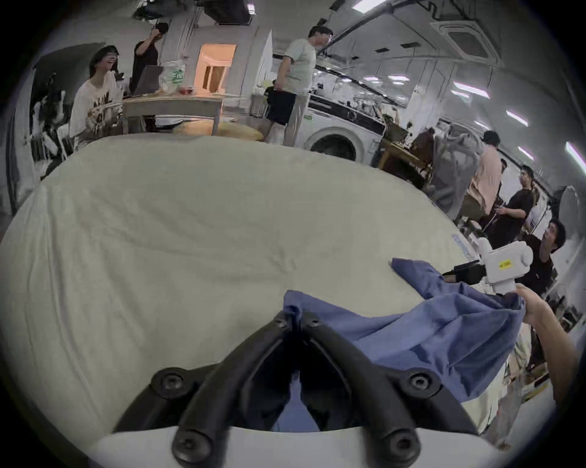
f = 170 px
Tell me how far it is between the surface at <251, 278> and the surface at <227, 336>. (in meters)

Close to 0.077 meters.

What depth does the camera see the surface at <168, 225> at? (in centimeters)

About 22.6 centimeters from the camera.

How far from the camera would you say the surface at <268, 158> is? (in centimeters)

The depth is 53.5 centimeters.

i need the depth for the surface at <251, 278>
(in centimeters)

20.9 centimeters or so.

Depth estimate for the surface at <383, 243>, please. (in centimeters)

I'd estimate 34.8 centimeters.

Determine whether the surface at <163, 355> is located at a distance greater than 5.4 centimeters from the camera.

Yes

